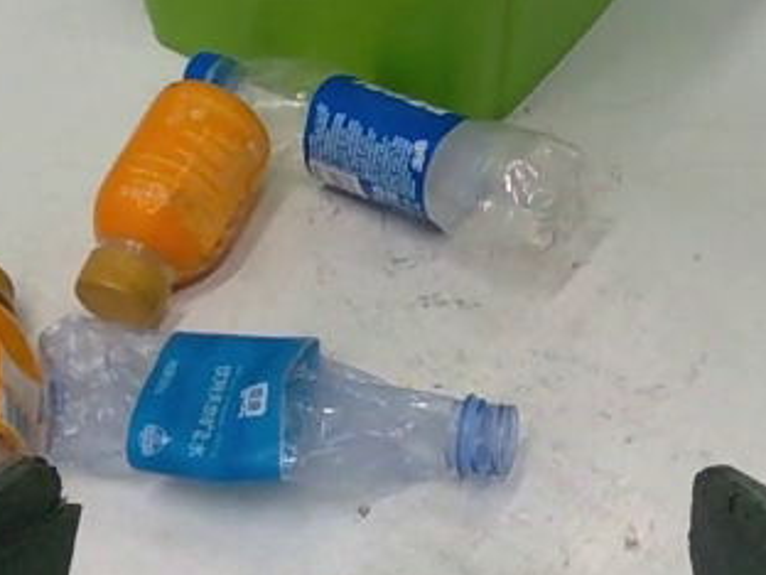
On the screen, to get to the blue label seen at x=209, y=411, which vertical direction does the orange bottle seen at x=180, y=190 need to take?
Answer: down
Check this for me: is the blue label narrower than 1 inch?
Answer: Nope.
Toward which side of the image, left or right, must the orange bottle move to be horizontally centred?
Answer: right
